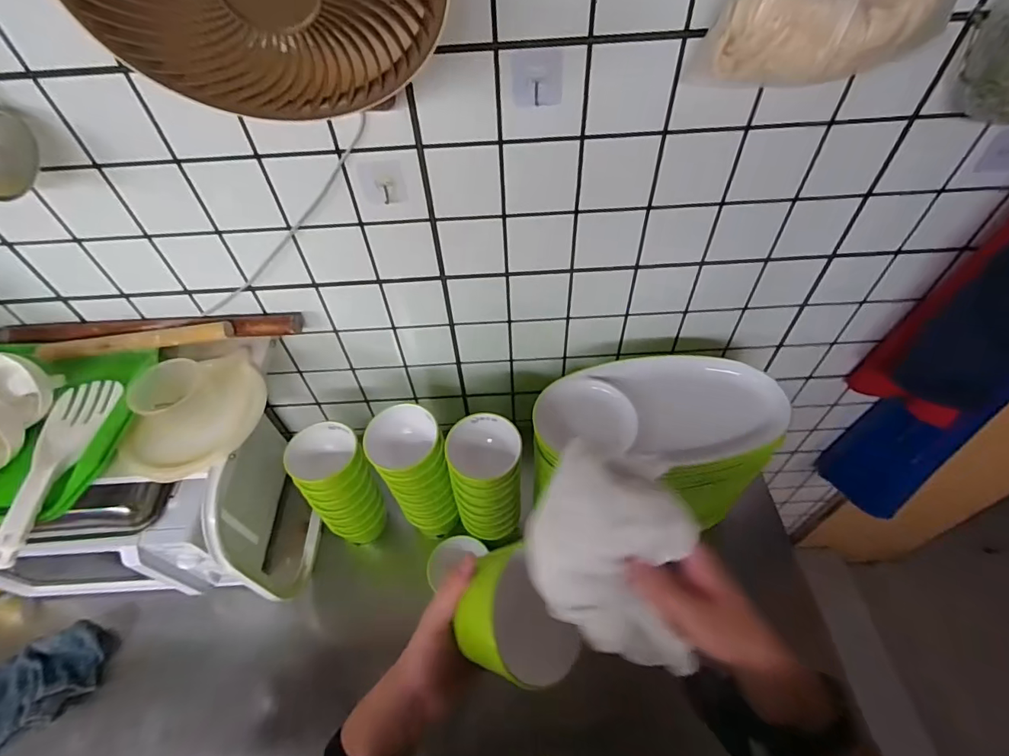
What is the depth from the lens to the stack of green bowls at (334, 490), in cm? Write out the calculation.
Edges: (305, 428), (373, 542)
Physical size parallel to the image plane: about 23.1 cm
Apparent size = sqrt((373 - 305)^2 + (542 - 428)^2) = 133 px
Focal length: about 470 px
Distance = focal length * physical size / apparent size = 470 * 23.1 / 133 = 81.6 cm
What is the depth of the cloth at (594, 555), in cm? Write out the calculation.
Edges: (573, 441), (693, 673)
Physical size parallel to the image plane: about 20.0 cm
Apparent size = sqrt((693 - 573)^2 + (673 - 441)^2) = 261 px
Distance = focal length * physical size / apparent size = 470 * 20.0 / 261 = 36.0 cm
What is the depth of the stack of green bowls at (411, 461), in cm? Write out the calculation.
Edges: (380, 411), (455, 528)
Physical size parallel to the image plane: about 23.4 cm
Apparent size = sqrt((455 - 380)^2 + (528 - 411)^2) = 139 px
Distance = focal length * physical size / apparent size = 470 * 23.4 / 139 = 79.1 cm
